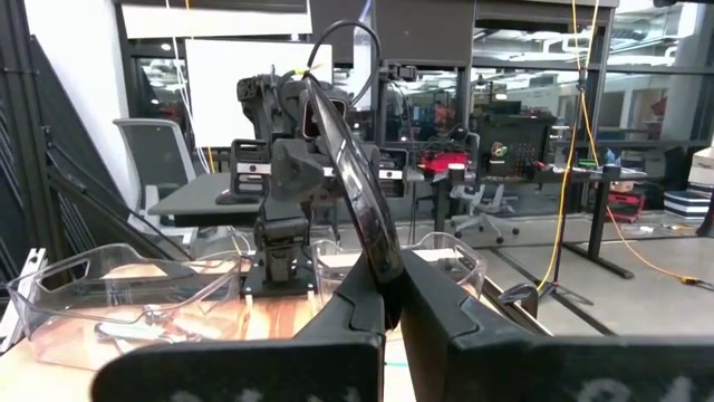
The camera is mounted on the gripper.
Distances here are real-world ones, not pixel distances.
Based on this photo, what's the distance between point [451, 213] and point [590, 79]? Best guess: 2.047 m.
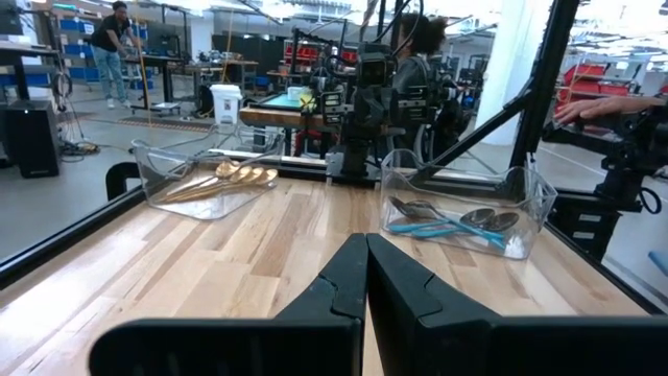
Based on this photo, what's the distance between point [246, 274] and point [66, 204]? Best guess: 2.693 m.
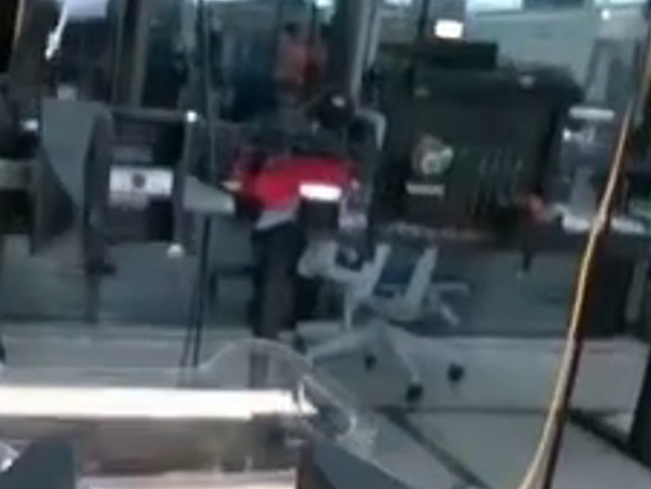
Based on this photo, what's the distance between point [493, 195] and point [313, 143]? Best guess: 0.633 m.
